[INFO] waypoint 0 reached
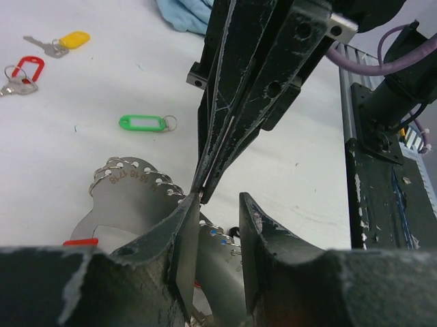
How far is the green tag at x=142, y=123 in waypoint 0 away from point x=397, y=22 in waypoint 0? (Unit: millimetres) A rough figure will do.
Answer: About 640 millimeters
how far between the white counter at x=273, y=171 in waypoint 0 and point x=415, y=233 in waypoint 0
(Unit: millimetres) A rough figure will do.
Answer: About 185 millimeters
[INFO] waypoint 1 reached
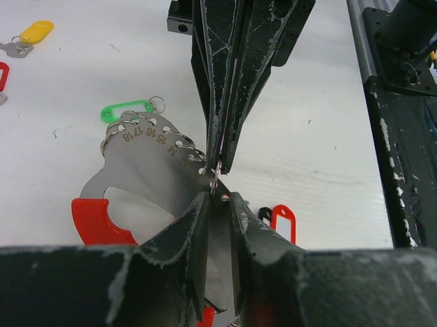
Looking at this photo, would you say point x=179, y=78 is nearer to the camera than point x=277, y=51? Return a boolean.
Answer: False
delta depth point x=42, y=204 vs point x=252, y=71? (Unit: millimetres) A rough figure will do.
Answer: About 84 millimeters
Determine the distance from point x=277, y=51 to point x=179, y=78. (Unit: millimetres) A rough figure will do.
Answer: About 160 millimeters
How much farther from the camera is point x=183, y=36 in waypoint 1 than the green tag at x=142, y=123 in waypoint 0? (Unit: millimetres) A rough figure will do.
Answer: 54 millimeters
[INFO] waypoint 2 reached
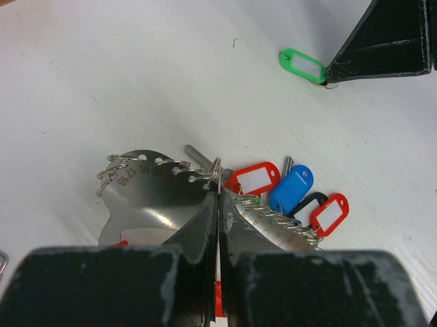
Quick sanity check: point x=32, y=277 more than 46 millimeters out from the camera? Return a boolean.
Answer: False
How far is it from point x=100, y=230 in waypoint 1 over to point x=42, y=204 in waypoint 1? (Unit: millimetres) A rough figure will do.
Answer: About 88 millimeters
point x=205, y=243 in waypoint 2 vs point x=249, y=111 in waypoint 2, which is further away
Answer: Point x=249, y=111 in waypoint 2
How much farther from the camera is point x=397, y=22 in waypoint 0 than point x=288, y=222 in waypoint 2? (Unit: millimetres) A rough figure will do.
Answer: 419 millimeters
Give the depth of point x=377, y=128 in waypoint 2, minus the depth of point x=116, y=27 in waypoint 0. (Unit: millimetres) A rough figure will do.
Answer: -139 millimeters
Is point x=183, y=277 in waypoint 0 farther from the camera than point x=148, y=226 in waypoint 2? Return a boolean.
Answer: False
